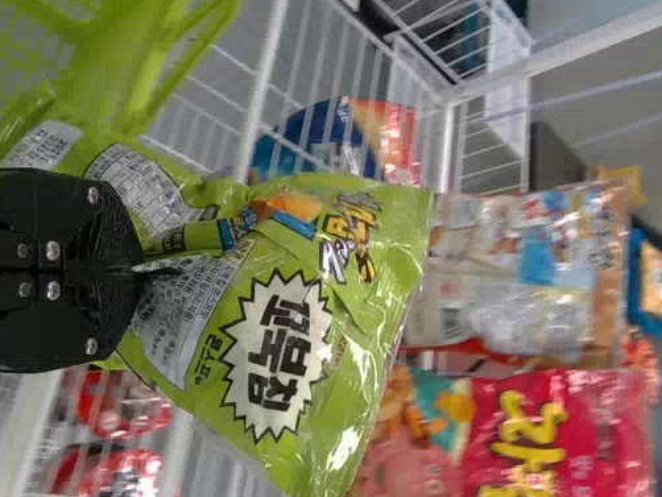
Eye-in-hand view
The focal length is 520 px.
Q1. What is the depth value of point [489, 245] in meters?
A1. 0.412

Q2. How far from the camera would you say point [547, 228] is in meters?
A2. 0.403

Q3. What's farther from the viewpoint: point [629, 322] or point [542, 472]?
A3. point [629, 322]

